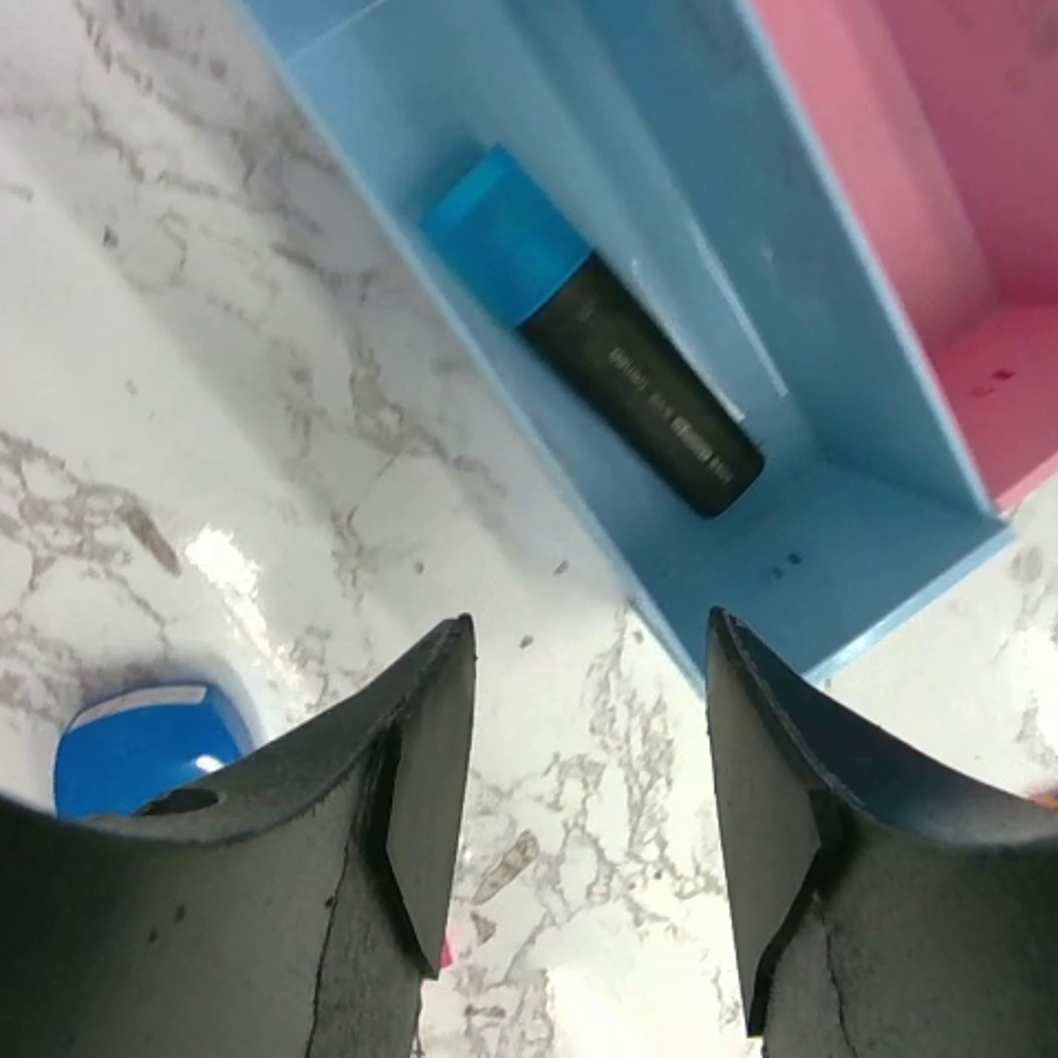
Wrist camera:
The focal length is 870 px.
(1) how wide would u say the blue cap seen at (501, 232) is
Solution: Around 3.1 cm
